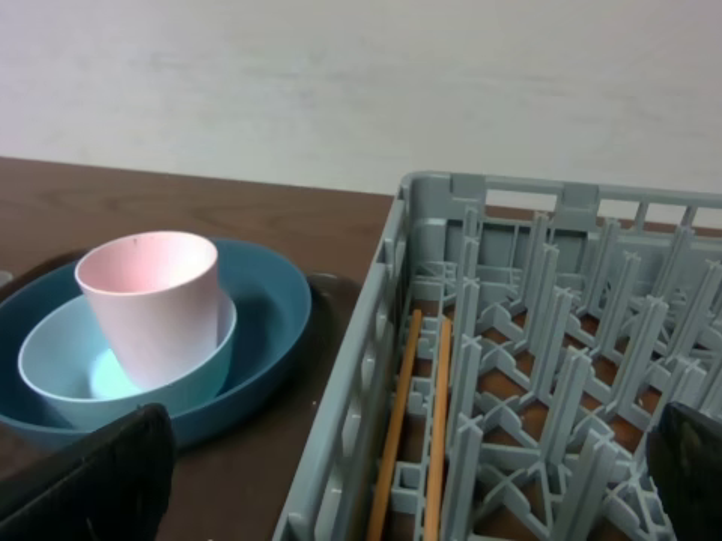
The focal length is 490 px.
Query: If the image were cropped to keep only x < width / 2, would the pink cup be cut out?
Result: no
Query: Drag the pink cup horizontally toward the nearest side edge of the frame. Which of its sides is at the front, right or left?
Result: left
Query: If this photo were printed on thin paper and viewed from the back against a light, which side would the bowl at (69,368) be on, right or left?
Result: right
